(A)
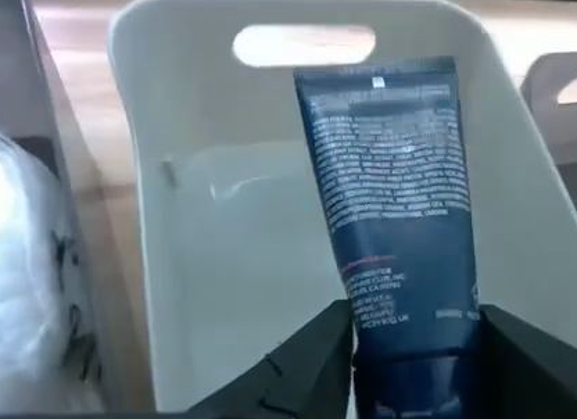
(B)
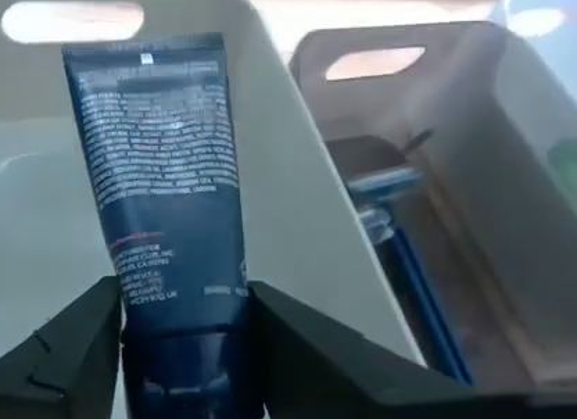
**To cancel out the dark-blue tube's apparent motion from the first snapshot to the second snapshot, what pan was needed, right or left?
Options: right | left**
left

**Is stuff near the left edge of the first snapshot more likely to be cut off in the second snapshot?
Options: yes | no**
yes

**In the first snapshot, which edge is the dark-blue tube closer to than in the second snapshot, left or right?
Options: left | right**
right

